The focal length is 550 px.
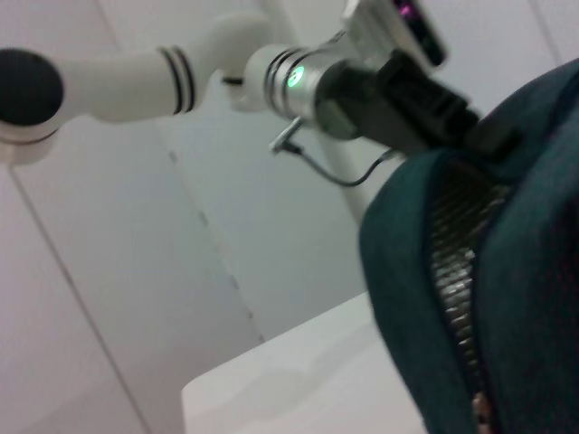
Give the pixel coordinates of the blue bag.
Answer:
(534, 272)

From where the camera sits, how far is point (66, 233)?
142.2 centimetres

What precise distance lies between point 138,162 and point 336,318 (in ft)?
3.007

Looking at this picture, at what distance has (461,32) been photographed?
2.568 ft

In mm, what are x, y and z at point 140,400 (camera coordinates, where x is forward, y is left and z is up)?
(1494, 419, -490)

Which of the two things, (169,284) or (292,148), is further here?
(169,284)

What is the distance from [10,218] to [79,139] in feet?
0.862

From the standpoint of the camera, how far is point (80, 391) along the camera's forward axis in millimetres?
1470

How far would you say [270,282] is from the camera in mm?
1496

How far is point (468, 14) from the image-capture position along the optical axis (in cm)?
75.5

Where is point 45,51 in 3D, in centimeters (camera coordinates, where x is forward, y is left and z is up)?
(139.0, 62.8, 42.1)

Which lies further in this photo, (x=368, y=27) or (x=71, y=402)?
(x=71, y=402)

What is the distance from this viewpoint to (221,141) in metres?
1.428

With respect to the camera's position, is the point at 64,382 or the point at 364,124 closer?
the point at 364,124

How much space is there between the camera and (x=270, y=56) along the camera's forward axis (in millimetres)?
438

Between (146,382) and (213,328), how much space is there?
22.6cm

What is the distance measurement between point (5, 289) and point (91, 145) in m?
0.430

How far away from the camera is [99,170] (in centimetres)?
142.0
